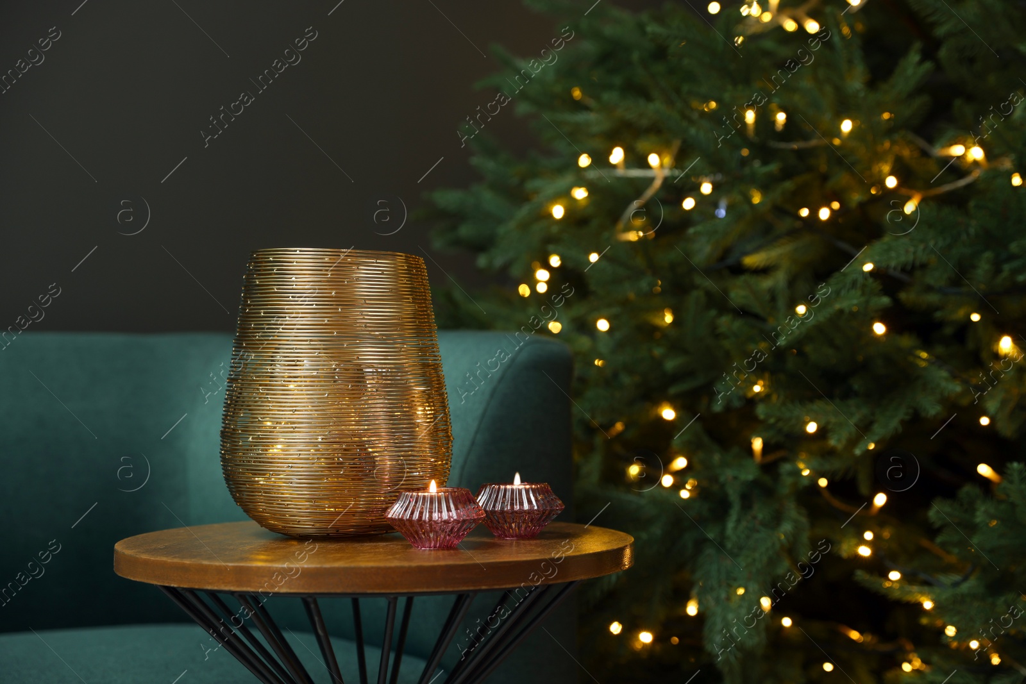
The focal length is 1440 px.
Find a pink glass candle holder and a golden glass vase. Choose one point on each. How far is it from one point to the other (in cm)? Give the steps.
Pink glass candle holder: at (435, 516), depth: about 112.7 cm
Golden glass vase: at (333, 391), depth: about 119.1 cm
Offset in the image plane: about 13.0 cm
Depth offset = 119.1 - 112.7 = 6.4 cm
Total distance = sqrt(offset in the image plane^2 + depth offset^2) = sqrt(13.0^2 + 6.4^2) = 14.5 cm
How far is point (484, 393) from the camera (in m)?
1.477
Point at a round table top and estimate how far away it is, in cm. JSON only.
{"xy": [364, 561], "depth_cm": 107.7}
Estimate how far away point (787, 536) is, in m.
1.557
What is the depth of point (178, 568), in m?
1.080
